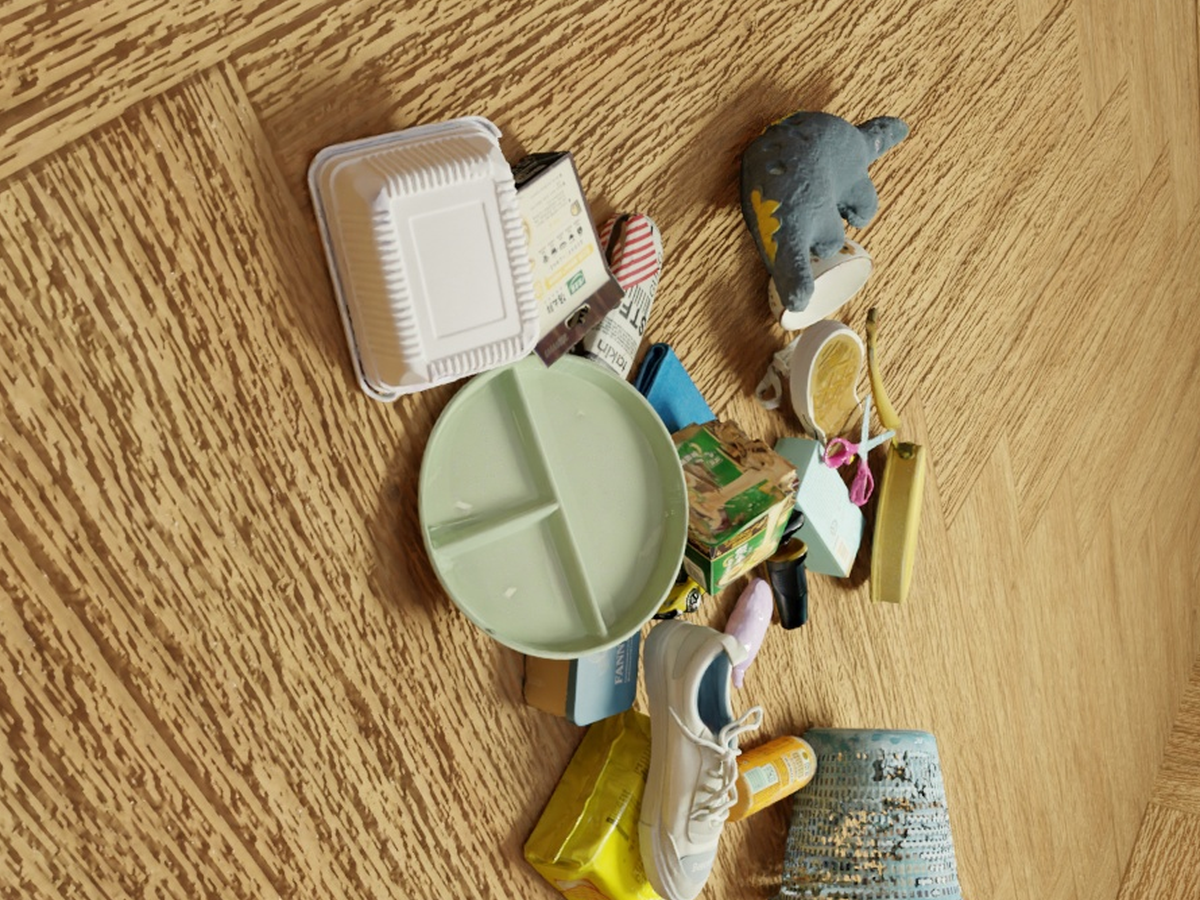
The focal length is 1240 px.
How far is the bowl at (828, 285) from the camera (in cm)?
125.0
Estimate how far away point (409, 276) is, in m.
0.783
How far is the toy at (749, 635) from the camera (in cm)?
126.2
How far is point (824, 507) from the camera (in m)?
1.314
